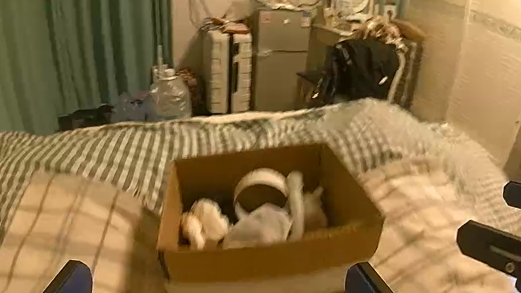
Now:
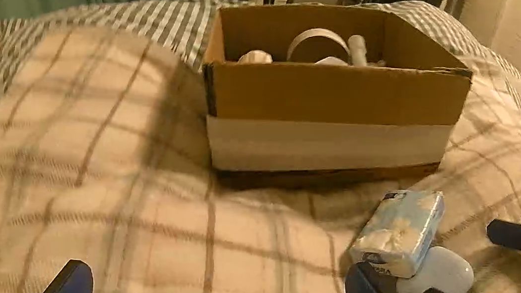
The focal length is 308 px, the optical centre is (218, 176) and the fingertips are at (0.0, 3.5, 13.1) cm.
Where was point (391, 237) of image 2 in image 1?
out of view
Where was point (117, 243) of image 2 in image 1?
out of view
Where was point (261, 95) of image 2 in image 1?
[205, 268]
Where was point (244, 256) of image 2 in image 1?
out of view
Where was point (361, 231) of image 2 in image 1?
out of view
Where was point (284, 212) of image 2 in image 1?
out of view
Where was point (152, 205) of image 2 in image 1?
out of view
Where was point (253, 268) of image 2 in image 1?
out of view
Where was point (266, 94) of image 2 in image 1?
[209, 268]
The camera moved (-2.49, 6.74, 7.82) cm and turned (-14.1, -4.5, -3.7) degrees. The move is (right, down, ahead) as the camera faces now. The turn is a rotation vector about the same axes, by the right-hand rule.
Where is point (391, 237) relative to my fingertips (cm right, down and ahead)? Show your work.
Same point in image 1: out of view, so can't triangulate
Depth by eye ≈ 17.8 cm
Right of the camera ≈ 11.5 cm
Down from the camera ≈ 4.1 cm
Offset = (right, down, depth) - fingertips = (11.5, 4.1, 17.8) - (0.0, 3.5, 13.1) = (11.5, 0.6, 4.7) cm
If I closed now, would that point be between the fingertips? no
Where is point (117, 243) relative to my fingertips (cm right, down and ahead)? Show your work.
Same point in image 1: out of view, so can't triangulate
Depth by eye ≈ 14.8 cm
Right of the camera ≈ -5.1 cm
Down from the camera ≈ 3.4 cm
Offset = (right, down, depth) - fingertips = (-5.1, 3.4, 14.8) - (0.0, 3.5, 13.1) = (-5.1, -0.1, 1.7) cm
If I closed now, would that point be between the fingertips? no
